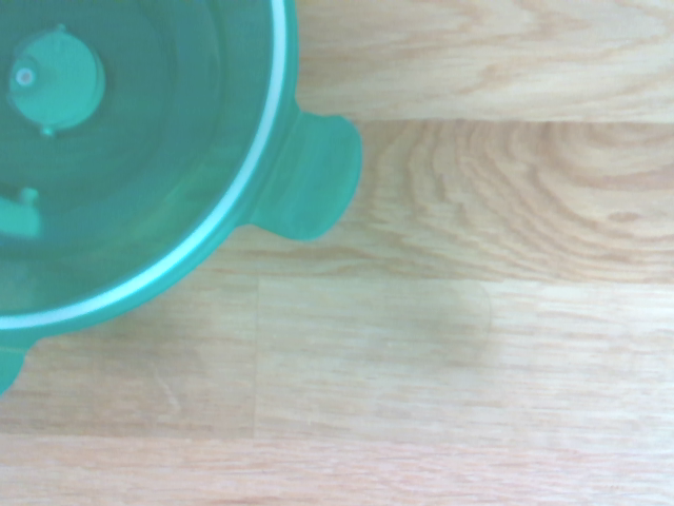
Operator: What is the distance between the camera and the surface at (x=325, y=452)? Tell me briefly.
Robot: From the lens, the surface at (x=325, y=452) is about 6.5 inches away.
